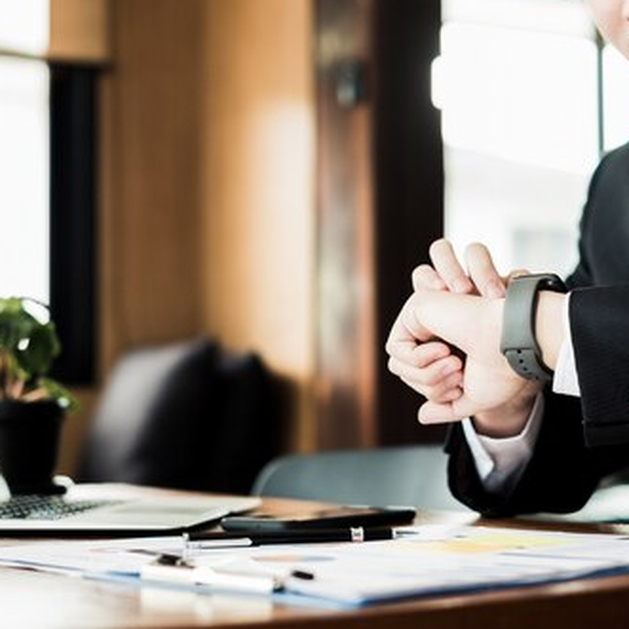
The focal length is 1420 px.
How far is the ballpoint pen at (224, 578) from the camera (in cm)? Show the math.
Edges: (143, 566), (285, 589)
True size parallel to the image plane ≈ 8.9 cm
Size in the image = sqrt((285 - 143)^2 + (589 - 566)^2) = 144 px
Distance from the camera = focal length * true size / size in the image = 1420 * 8.9 / 144 = 87.8 cm
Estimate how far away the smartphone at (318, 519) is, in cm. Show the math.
Edges: (219, 524), (415, 514)
True size parallel to the image plane ≈ 18.6 cm
Size in the image = sqrt((415 - 219)^2 + (524 - 514)^2) = 196 px
Distance from the camera = focal length * true size / size in the image = 1420 * 18.6 / 196 = 134.8 cm
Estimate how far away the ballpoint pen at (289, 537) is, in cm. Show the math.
Edges: (183, 540), (395, 533)
True size parallel to the image plane ≈ 16.7 cm
Size in the image = sqrt((395 - 183)^2 + (540 - 533)^2) = 212 px
Distance from the camera = focal length * true size / size in the image = 1420 * 16.7 / 212 = 111.9 cm
